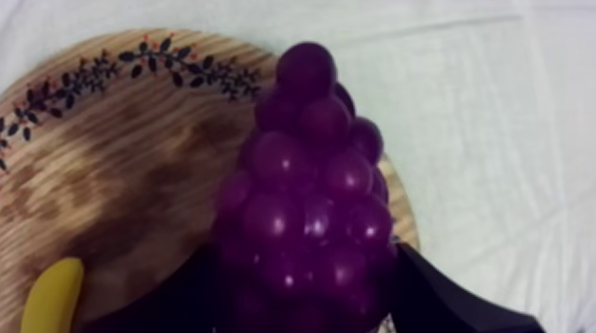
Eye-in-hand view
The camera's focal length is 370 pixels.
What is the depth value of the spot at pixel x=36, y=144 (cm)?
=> 17.7cm
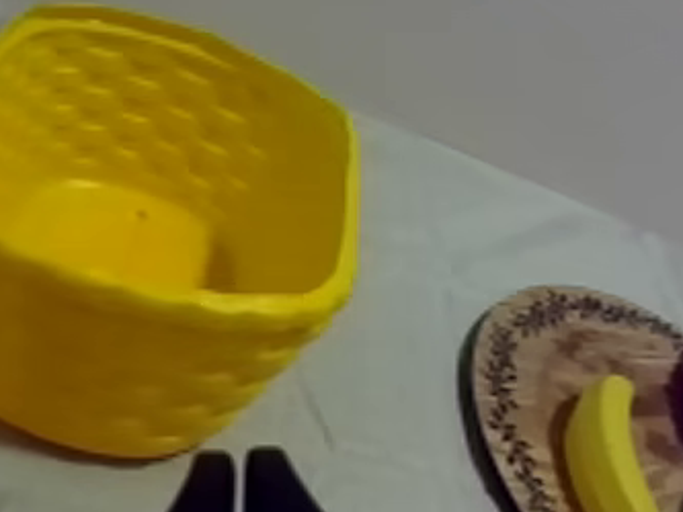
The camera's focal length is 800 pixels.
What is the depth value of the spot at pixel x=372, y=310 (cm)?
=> 49.2cm
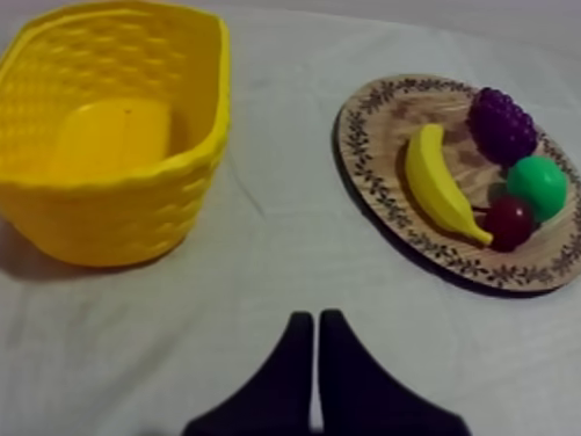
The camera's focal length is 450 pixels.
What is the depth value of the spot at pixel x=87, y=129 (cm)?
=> 40.5cm
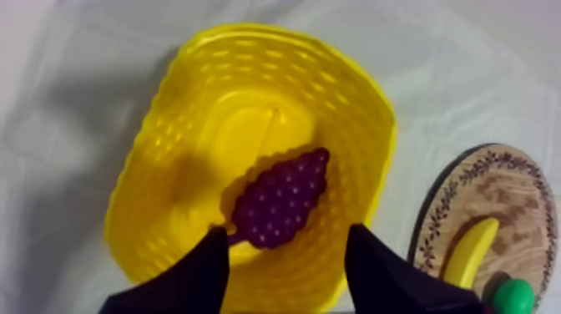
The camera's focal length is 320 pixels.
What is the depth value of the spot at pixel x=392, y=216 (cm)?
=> 36.0cm
